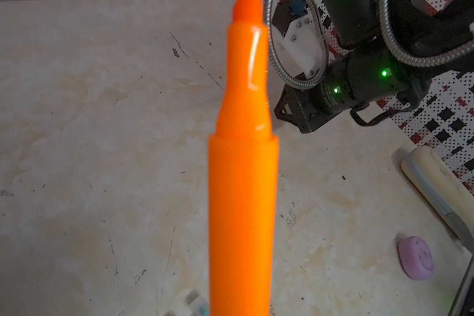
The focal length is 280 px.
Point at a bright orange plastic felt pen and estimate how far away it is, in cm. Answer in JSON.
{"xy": [243, 143], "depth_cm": 5.4}
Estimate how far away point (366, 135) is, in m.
0.545
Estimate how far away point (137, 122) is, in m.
0.370
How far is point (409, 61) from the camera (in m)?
0.243
